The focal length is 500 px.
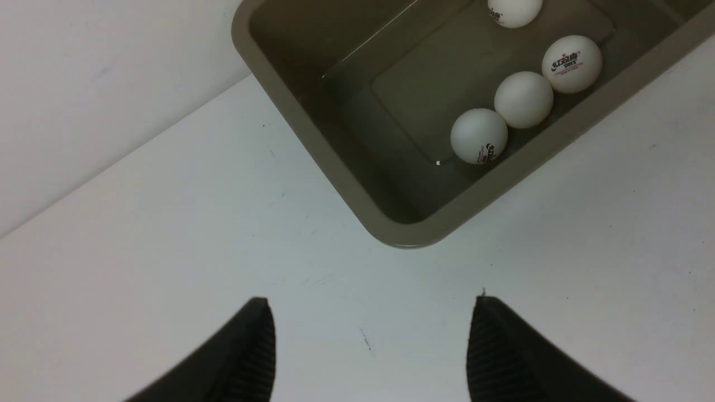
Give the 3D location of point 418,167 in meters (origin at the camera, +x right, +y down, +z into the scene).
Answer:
(0.045, -0.030, 0.383)

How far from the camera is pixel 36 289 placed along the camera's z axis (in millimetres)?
441

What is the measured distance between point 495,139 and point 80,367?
36.9cm

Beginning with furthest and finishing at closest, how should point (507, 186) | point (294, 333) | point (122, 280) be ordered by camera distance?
1. point (122, 280)
2. point (294, 333)
3. point (507, 186)

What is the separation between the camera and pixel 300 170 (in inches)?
16.25

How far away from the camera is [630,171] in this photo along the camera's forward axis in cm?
35.2

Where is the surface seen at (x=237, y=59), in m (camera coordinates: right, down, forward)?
(-0.103, -0.124, 0.425)

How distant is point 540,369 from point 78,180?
46.4 centimetres

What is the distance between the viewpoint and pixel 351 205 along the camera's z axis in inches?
11.56

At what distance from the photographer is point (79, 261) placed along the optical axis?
43.9cm

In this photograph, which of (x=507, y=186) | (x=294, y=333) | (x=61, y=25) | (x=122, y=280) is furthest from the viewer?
(x=122, y=280)

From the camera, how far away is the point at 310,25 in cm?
37.6

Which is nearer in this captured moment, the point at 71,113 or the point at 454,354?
the point at 454,354

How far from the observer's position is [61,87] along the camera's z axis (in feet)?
1.177

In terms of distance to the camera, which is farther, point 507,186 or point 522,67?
point 522,67

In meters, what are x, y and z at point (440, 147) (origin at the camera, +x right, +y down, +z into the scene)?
(0.061, -0.045, 0.383)

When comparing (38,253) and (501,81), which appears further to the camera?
(38,253)

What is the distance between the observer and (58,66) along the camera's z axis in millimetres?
344

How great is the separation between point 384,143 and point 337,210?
0.065 metres

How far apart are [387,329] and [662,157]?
22.5cm

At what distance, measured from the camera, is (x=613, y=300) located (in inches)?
13.03

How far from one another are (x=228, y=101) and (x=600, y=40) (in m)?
0.305

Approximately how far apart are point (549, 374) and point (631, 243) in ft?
0.976
